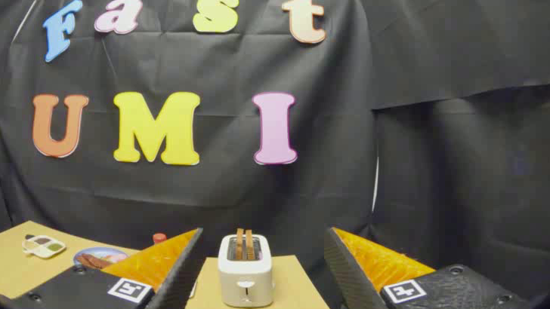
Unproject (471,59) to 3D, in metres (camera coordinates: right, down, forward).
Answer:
(0.519, -0.256, 0.425)

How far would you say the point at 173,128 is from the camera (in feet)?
2.75

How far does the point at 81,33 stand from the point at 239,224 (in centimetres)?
121.0

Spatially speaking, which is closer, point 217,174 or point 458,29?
point 458,29

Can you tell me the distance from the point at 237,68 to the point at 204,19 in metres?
0.31

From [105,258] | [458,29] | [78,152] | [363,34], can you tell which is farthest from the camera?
[363,34]

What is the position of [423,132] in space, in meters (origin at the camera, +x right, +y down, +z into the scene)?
(0.471, -0.065, 0.667)

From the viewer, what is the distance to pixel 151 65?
80.8cm

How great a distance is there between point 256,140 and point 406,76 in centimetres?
60.4

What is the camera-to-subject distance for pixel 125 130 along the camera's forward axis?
795 mm

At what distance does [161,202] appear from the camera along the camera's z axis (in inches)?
32.44

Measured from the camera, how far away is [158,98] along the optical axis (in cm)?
82.2

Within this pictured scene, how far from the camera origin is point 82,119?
2.431 ft

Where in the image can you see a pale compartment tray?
(43, 245)

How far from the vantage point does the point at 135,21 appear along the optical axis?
0.78 metres

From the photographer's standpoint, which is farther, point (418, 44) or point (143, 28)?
point (143, 28)

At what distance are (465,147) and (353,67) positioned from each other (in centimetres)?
60.4

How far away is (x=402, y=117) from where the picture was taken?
30.24 inches
